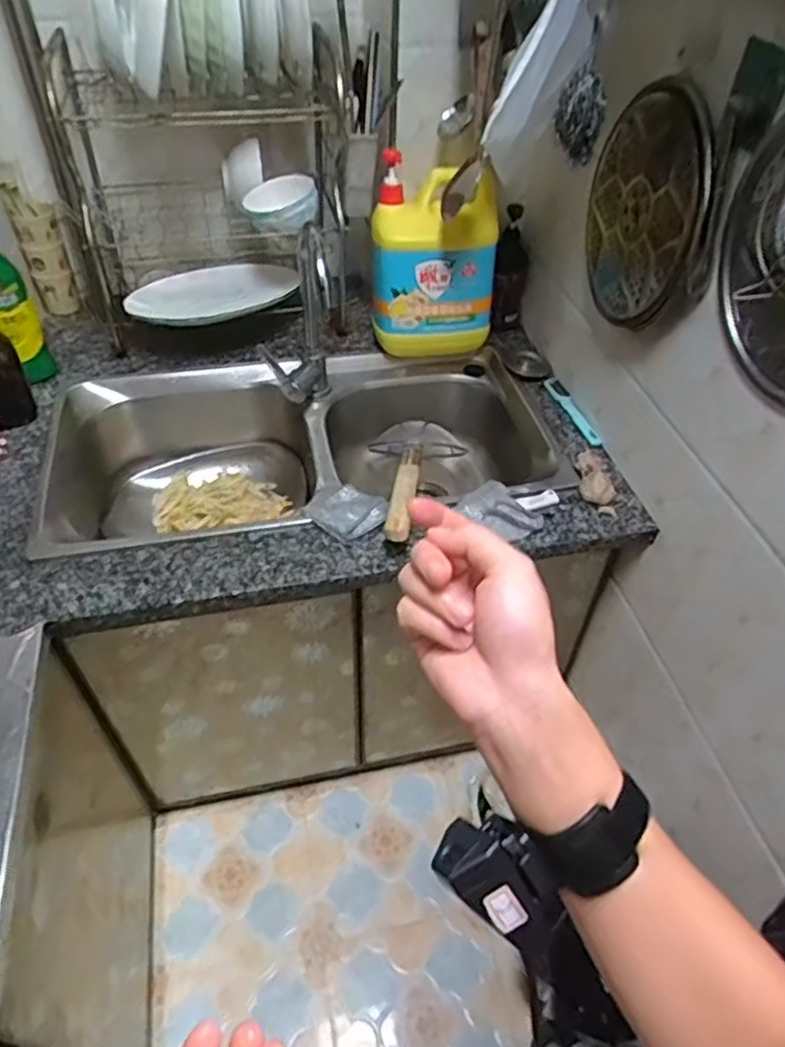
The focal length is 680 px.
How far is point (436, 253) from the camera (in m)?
1.056
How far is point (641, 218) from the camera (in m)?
0.823
